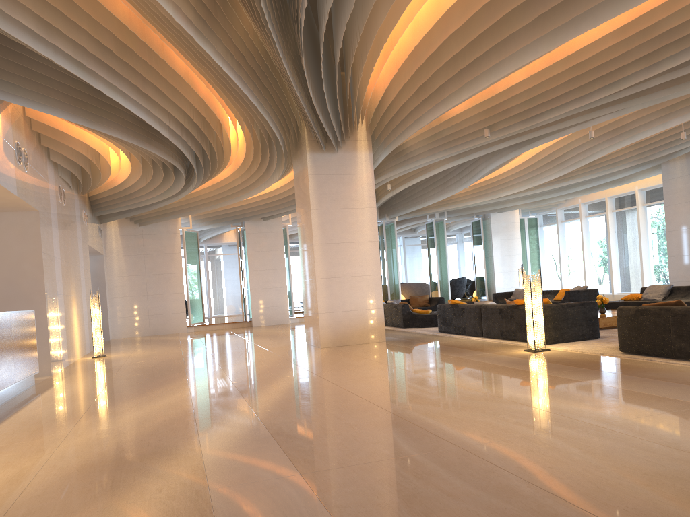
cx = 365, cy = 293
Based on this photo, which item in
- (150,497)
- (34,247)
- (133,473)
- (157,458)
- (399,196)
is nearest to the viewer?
(150,497)

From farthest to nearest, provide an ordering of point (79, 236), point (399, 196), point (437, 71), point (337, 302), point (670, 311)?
point (399, 196)
point (79, 236)
point (337, 302)
point (437, 71)
point (670, 311)

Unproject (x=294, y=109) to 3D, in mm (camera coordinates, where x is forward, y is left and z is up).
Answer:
(9817, 1165, 3019)

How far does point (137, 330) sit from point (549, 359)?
1512 cm

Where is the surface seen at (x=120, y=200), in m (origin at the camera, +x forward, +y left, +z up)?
(15.26, 6.25, 2.35)

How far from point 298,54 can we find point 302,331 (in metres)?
9.38

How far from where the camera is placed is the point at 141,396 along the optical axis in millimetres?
6647

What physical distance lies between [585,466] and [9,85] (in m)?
7.31

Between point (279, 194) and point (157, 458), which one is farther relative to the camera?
point (279, 194)

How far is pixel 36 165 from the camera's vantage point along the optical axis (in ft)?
30.9

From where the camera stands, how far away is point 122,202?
50.6 ft

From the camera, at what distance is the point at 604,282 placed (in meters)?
20.9

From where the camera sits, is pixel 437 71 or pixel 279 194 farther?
pixel 279 194

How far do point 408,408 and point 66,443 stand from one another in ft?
8.75

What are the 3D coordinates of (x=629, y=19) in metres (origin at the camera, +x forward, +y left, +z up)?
(7.00, -3.09, 3.21)

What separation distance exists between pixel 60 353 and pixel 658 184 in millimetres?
16639

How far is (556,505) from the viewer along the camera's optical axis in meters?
2.64

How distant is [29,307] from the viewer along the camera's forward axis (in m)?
9.34

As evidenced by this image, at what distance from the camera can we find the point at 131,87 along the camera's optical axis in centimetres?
738

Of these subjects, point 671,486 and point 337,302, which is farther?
point 337,302

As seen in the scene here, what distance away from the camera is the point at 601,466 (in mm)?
3129

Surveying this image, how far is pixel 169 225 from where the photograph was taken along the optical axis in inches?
762

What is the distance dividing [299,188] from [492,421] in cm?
806
